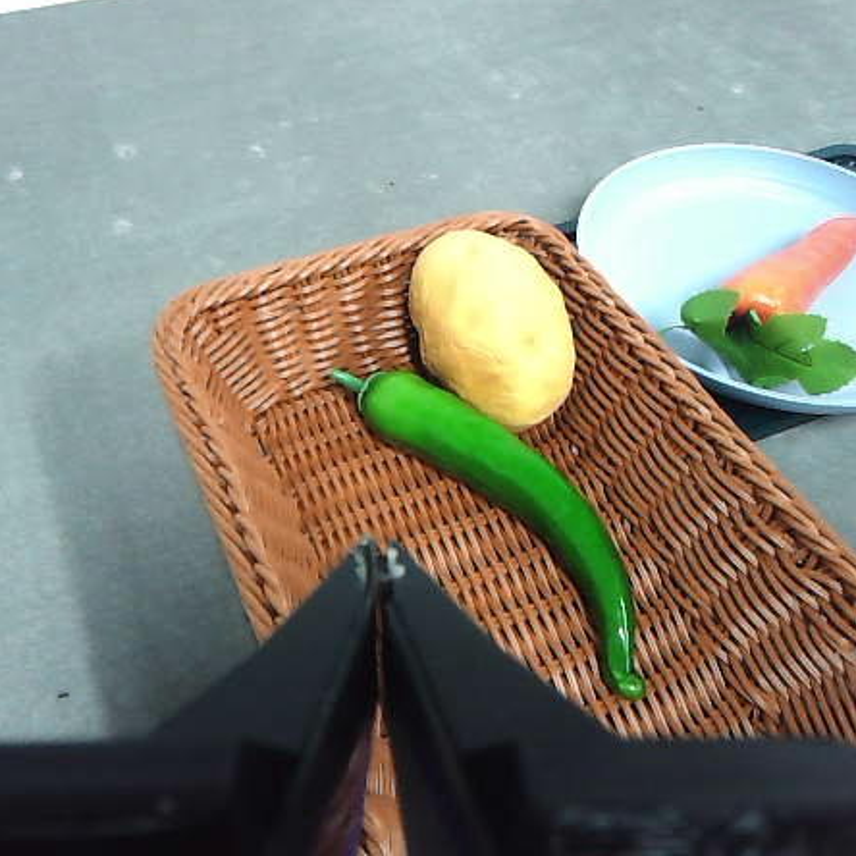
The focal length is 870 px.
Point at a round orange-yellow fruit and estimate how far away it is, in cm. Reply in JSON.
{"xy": [490, 326], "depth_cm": 36.0}
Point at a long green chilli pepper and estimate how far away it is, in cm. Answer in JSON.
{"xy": [509, 481], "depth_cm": 35.1}
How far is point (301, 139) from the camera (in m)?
0.57
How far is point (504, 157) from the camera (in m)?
0.56
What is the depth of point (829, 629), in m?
0.30
